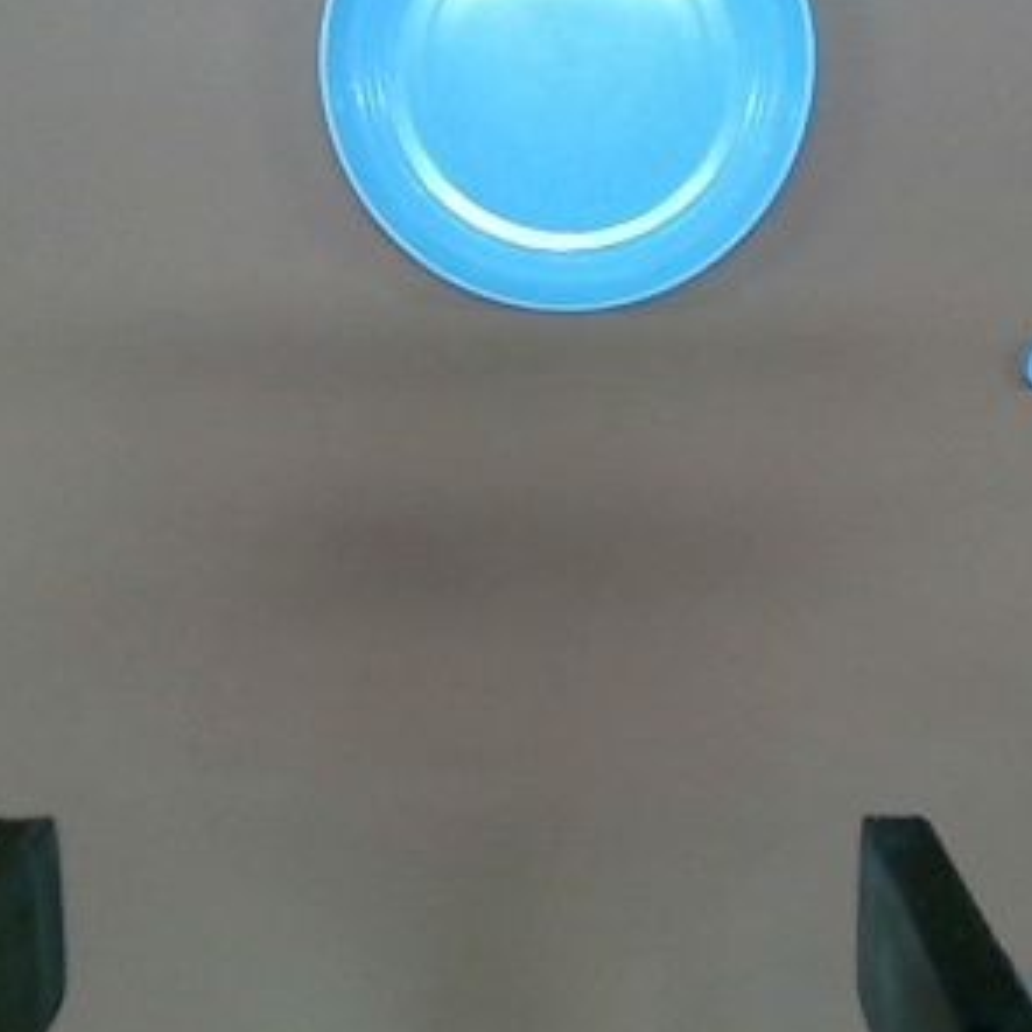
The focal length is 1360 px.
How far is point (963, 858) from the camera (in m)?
0.644
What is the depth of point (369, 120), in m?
0.555
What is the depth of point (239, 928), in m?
0.652
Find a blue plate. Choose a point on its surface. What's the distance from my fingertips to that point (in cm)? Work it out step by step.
Where the fingertips would meet: at (464, 846), depth ~ 16.4 cm
Blue plate: at (564, 22), depth ~ 55.8 cm
Forward = object depth - fingertip depth = 55.8 - 16.4 = 39.4 cm
Right of the fingertips ~ 1.7 cm
Down from the fingertips ~ -19.0 cm
Straight-line distance = sqrt(forward**2 + right**2 + down**2) = sqrt(39.4**2 + 1.7**2 + (-19.0)**2) = 43.8 cm
